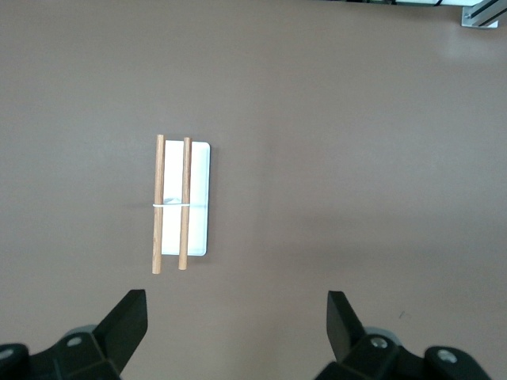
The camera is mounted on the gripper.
Q: distance gripper fingertips→the rack @ (x=184, y=201)?
A: roughly 404 millimetres
